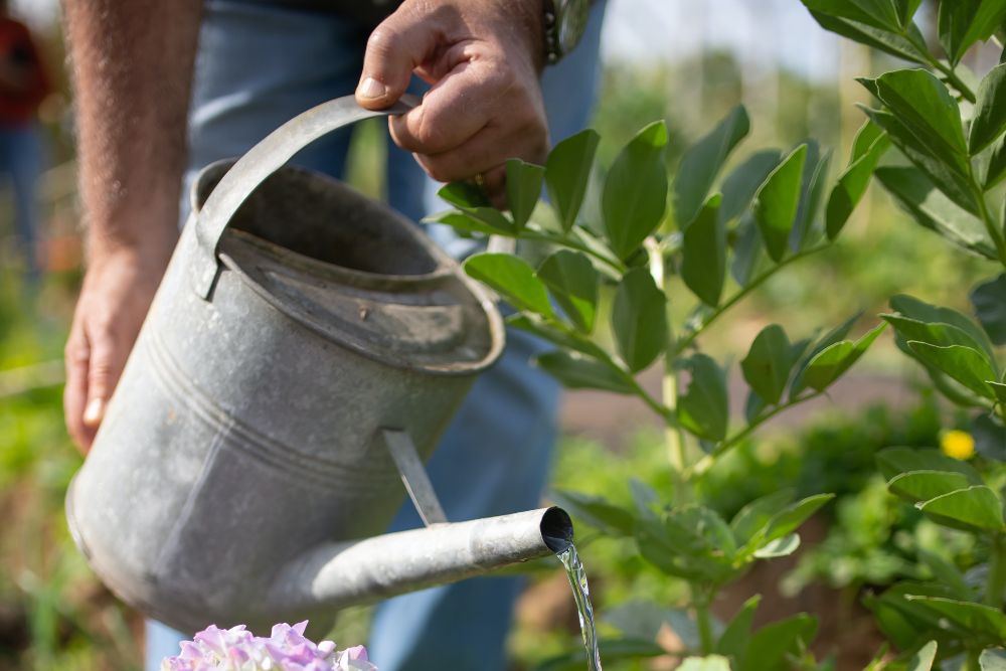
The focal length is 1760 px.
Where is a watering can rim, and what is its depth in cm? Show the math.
Location: (277, 162)
Endpoints: (225, 159), (494, 361)
Size in the image = √((494 − 225)² + (361 − 159)²) = 336 px
True size ≈ 20.9 cm
Distance from the camera = focal length × true size / size in the image = 1760 × 20.9 / 336 = 109.5 cm
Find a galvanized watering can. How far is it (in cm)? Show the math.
Location: (292, 407)
Endpoints: (235, 621), (364, 110)
Size in the image = √((364 − 235)² + (621 − 110)²) = 527 px
True size ≈ 34.0 cm
Distance from the camera = focal length × true size / size in the image = 1760 × 34.0 / 527 = 113.5 cm
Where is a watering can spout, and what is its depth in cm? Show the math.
Location: (417, 558)
Endpoints: (270, 595), (571, 525)
Size in the image = √((571 − 270)² + (595 − 525)²) = 309 px
True size ≈ 18.8 cm
Distance from the camera = focal length × true size / size in the image = 1760 × 18.8 / 309 = 107.1 cm
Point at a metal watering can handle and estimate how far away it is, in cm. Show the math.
Location: (267, 167)
Endpoints: (194, 278), (407, 95)
Size in the image = √((407 − 194)² + (278 − 95)²) = 281 px
True size ≈ 17.4 cm
Distance from the camera = focal length × true size / size in the image = 1760 × 17.4 / 281 = 109.0 cm
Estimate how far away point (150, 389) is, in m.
1.16
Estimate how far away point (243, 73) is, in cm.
154.8
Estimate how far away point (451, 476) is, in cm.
159.4
